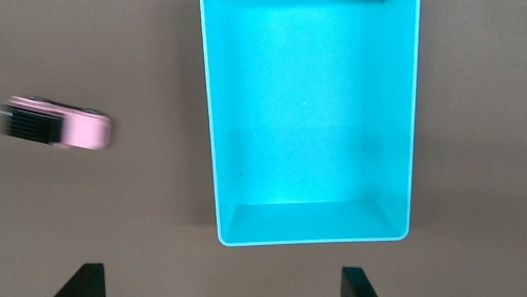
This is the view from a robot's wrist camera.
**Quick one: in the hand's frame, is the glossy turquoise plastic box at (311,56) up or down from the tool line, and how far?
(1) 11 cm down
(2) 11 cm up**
2

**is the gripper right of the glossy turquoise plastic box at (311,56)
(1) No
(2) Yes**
1

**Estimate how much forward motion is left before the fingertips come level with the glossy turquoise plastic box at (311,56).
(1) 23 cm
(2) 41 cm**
2

